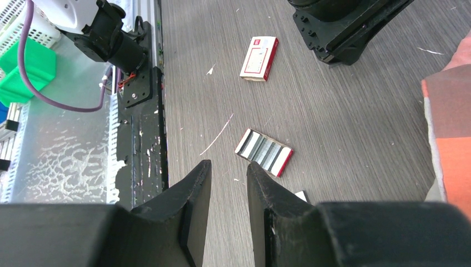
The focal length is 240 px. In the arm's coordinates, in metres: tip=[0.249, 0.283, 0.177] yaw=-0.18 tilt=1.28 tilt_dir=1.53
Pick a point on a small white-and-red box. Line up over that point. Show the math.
Small white-and-red box: at (264, 44)
Spot straight below the gripper: (285, 196)
Gap right in the picture ≈ -0.010 m
Gap up in the picture ≈ 0.219 m
Picture right, in the arm's axes = (cos(yaw), sin(yaw)) = (cos(-0.18), sin(-0.18)) = (0.984, -0.179)
Picture up, in the arm's axes = (-sin(yaw), cos(yaw)) = (0.179, 0.984)
Move = gap right × picture right + gap up × picture up = -0.010 × (0.984, -0.179) + 0.219 × (0.179, 0.984) = (0.029, 0.217) m
Target = tip + move = (0.249, 0.283) + (0.029, 0.217) = (0.278, 0.500) m
Distance to move = √(0.029² + 0.217²) = 0.219 m
Lined up to begin with (within 0.02 m)? 0.219 ≥ 0.02, so no
